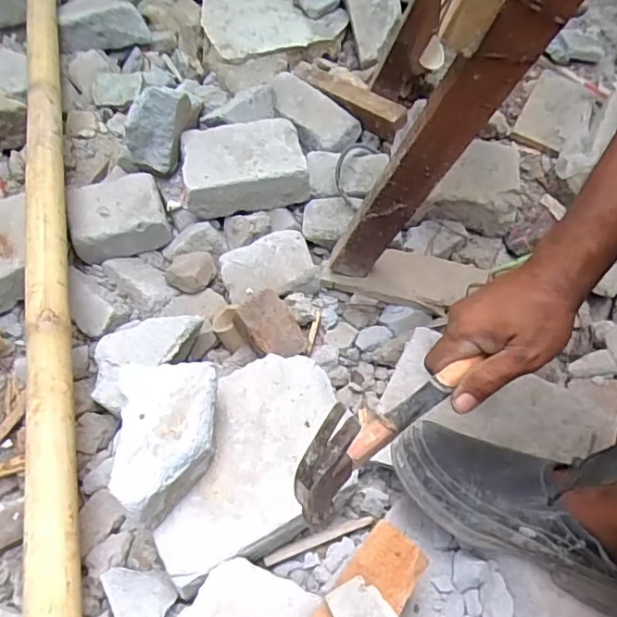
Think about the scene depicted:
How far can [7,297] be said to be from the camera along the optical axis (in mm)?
800

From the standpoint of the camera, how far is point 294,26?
1135mm

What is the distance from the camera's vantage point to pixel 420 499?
0.539 m

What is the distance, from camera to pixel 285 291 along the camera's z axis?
2.758 ft

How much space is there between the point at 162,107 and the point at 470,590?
79.6cm

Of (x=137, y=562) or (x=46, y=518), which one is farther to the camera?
(x=137, y=562)

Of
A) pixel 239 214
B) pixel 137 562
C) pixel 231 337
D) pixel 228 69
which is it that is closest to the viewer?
pixel 137 562

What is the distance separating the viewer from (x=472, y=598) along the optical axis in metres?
0.540

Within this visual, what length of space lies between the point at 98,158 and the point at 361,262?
54.8 centimetres

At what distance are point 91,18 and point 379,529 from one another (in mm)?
1109

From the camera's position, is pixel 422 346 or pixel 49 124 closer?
pixel 422 346

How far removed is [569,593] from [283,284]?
1.751 feet

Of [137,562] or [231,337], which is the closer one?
[137,562]

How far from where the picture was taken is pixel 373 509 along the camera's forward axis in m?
0.639

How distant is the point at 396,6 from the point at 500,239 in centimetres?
56.4

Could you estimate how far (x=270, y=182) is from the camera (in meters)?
0.861

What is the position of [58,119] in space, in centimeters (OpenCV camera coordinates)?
(-40.9, -31.1, 88.1)

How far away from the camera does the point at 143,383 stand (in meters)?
0.583

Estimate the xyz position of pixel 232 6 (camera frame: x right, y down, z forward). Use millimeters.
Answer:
(-164, -646, 1151)

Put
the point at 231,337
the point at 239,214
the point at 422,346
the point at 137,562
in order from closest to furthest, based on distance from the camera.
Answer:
the point at 137,562 < the point at 422,346 < the point at 231,337 < the point at 239,214

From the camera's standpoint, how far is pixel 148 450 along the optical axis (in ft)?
1.765

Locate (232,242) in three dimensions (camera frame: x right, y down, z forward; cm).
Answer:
(-12.6, -11.0, 89.5)

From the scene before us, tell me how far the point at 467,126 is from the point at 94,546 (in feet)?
2.071
